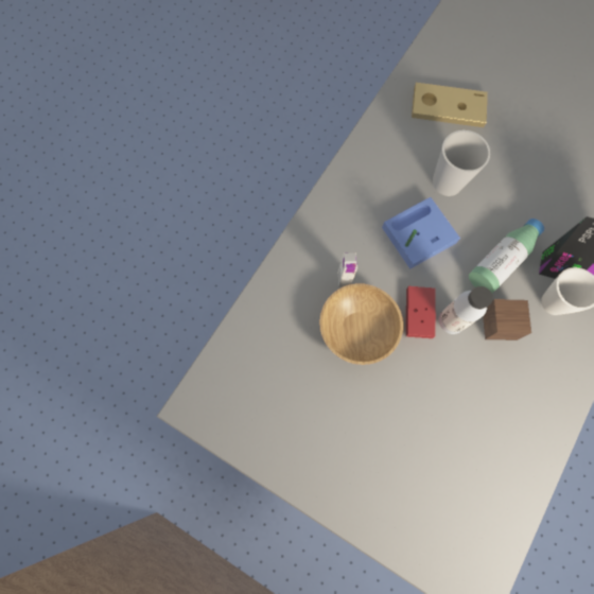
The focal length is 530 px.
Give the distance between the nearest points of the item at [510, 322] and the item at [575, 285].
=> Approximately 4 cm.
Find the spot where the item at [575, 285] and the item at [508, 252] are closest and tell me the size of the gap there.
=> Approximately 6 cm.
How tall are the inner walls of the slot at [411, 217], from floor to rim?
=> Approximately 1 cm.
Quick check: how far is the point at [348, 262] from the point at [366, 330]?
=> Approximately 12 cm.
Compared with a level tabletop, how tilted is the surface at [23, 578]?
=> Approximately 90 deg.
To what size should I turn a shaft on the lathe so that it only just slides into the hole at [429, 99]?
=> Approximately 3 cm.
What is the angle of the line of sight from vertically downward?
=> Approximately 17 deg.
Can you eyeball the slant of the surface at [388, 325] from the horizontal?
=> Approximately 39 deg.
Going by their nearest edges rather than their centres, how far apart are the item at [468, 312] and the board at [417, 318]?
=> Approximately 1 cm.
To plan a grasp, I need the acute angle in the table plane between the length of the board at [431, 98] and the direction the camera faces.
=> Approximately 87 deg.
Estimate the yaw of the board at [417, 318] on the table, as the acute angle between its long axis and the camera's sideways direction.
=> Approximately 86 deg.
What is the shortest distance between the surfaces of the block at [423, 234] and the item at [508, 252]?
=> Approximately 5 cm.
